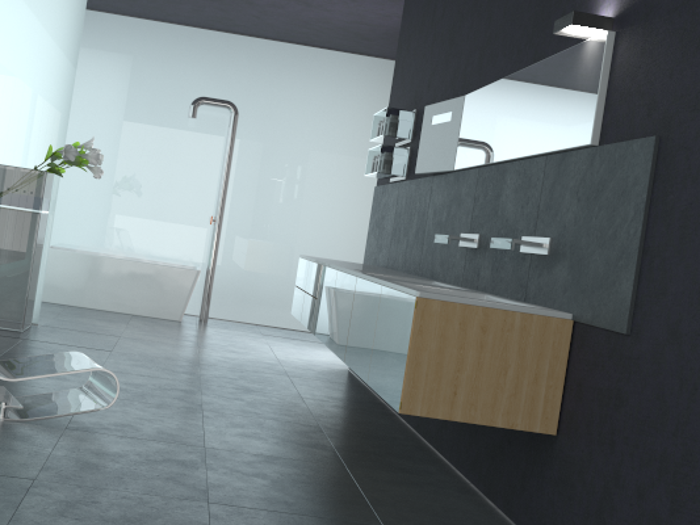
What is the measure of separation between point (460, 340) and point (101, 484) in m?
1.75

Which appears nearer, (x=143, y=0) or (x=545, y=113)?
(x=545, y=113)

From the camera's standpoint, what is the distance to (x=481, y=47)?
8035 millimetres

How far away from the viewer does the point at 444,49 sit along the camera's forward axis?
9.31 meters

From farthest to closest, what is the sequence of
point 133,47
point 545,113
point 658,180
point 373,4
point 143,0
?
point 133,47, point 143,0, point 373,4, point 545,113, point 658,180

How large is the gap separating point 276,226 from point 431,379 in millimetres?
10302

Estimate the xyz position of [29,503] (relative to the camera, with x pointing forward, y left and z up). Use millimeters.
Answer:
(4731, 1313, -987)

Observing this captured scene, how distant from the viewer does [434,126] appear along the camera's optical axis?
875 cm

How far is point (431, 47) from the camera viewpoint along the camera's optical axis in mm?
9872

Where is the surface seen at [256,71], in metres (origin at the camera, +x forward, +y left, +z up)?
(15.34, 1.24, 2.53)

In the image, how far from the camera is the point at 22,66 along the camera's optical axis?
1121cm

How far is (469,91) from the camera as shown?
8.20 m

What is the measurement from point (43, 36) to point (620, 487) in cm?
836

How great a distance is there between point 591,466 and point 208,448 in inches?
94.5

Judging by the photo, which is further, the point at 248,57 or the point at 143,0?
the point at 248,57

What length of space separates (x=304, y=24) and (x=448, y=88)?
542cm

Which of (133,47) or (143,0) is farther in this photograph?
(133,47)

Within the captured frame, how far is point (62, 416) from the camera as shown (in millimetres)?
6466

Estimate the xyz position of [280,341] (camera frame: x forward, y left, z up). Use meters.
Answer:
(13.60, 0.82, -0.93)

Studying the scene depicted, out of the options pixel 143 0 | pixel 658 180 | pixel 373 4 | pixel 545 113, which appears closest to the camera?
pixel 658 180

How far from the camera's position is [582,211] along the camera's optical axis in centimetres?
543

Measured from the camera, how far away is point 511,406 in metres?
5.34

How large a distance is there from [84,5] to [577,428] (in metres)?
7.80
